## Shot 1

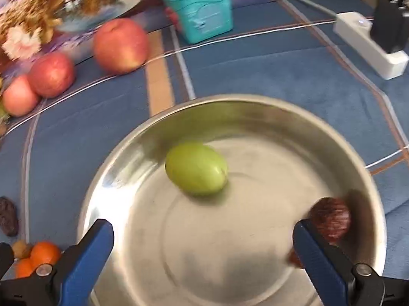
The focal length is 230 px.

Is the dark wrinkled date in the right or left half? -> Right.
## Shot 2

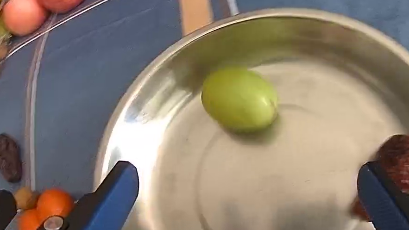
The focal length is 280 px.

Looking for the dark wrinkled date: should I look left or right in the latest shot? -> Right.
